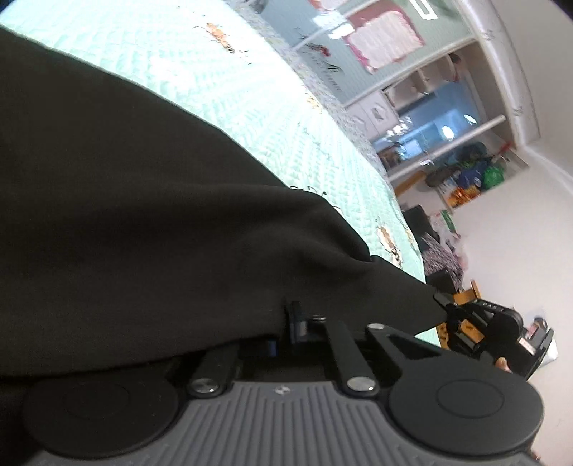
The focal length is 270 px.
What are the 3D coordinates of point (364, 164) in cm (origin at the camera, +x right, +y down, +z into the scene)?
(27.0, -26.2, 81.1)

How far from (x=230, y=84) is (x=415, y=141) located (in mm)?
2658

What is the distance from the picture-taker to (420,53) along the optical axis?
1577 mm

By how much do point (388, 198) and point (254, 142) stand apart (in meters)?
0.749

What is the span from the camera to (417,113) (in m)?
2.222

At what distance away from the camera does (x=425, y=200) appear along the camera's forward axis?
7.911 ft

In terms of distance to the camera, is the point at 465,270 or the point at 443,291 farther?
the point at 465,270

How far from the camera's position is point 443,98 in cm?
203.2

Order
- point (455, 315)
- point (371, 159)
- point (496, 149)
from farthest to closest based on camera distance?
point (496, 149) > point (371, 159) > point (455, 315)

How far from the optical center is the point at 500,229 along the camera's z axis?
1602 mm

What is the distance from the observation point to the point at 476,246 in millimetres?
1701

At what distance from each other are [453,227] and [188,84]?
2241 mm

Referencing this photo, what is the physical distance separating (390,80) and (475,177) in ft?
4.137

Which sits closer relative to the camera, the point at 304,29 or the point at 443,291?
the point at 443,291

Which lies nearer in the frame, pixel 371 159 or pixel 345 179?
pixel 345 179

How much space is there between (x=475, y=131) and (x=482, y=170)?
0.403m

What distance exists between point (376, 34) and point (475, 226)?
180.1cm

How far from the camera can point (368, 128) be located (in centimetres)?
210.8

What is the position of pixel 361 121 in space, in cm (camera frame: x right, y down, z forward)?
(69.9, -108.3, 208.7)

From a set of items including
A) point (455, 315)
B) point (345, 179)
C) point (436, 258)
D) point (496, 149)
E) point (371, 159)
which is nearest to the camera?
point (455, 315)

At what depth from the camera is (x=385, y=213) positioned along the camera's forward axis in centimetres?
70.7

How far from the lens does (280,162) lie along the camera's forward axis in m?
0.294

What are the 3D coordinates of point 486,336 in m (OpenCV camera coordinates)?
(0.259, 0.116, 0.248)
